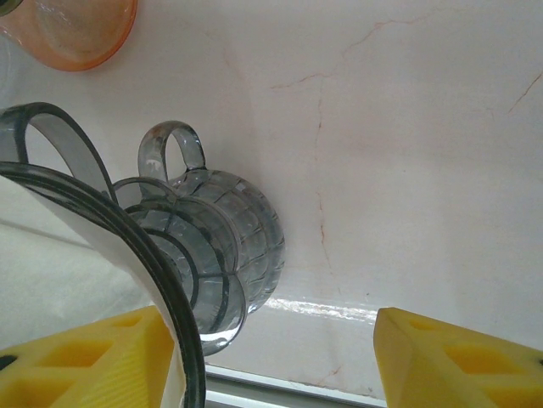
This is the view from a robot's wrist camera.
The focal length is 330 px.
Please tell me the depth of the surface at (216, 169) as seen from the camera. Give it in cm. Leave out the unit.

25.0

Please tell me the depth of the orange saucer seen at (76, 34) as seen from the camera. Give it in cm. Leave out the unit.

25.4

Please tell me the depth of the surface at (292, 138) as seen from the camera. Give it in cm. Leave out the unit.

23.9

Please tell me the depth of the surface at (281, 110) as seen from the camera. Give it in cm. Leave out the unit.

23.9

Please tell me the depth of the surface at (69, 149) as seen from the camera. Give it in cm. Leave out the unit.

11.2

